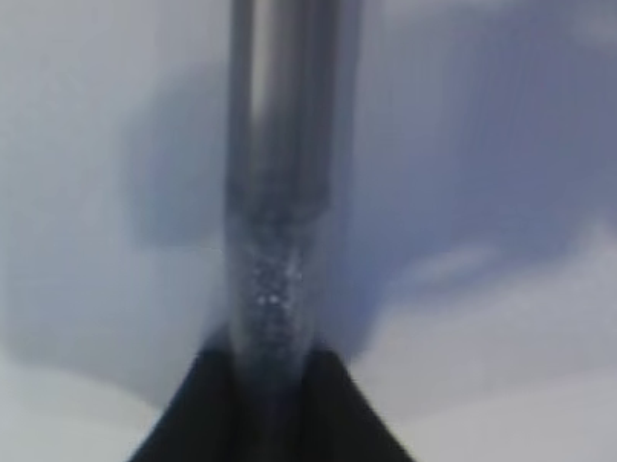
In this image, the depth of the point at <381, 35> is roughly 9.7cm.
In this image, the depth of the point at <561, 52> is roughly 10.0cm.
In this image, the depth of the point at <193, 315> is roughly 11.4cm.
